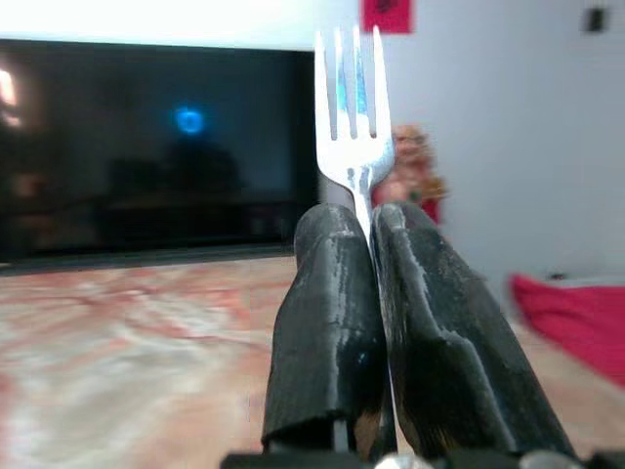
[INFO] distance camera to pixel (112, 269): 32 inches
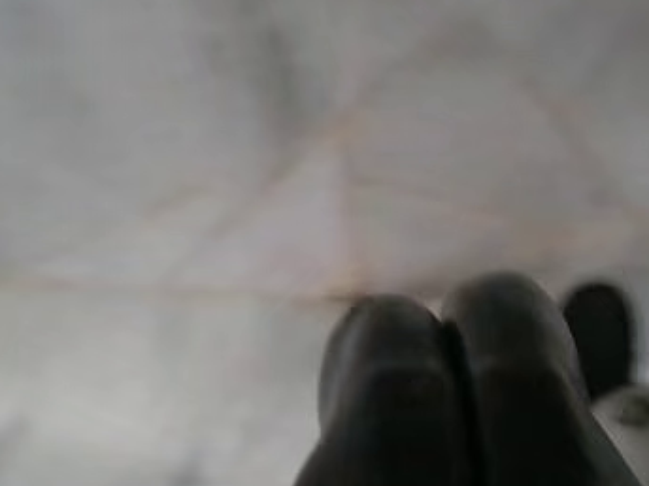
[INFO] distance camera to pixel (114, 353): 26 inches
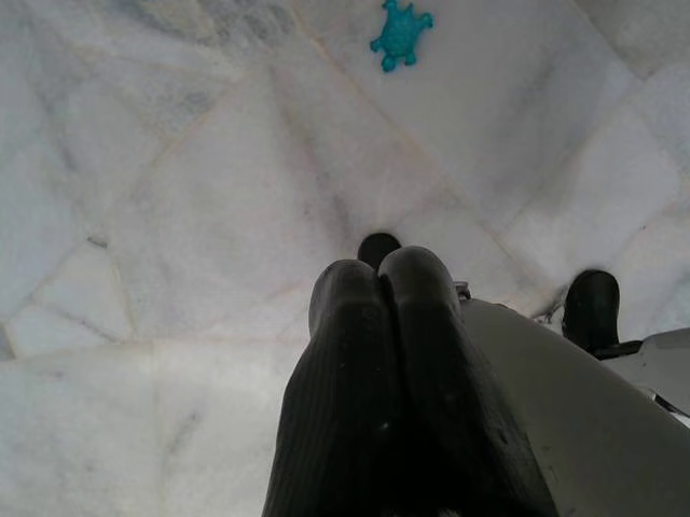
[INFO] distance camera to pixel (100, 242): 25 inches
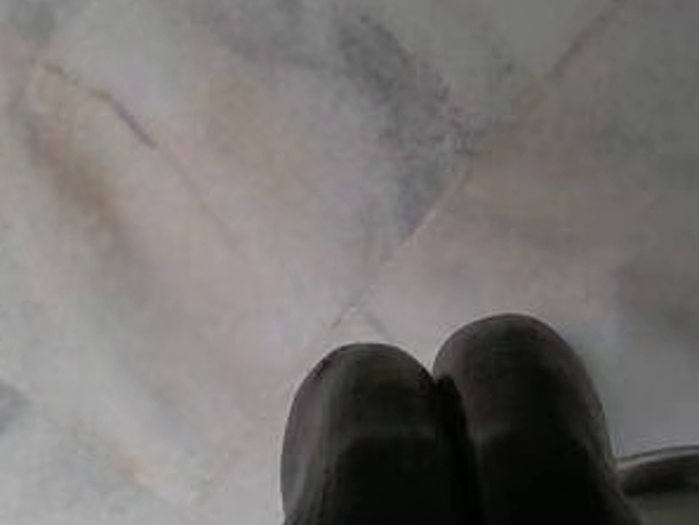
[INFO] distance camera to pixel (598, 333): 25 inches
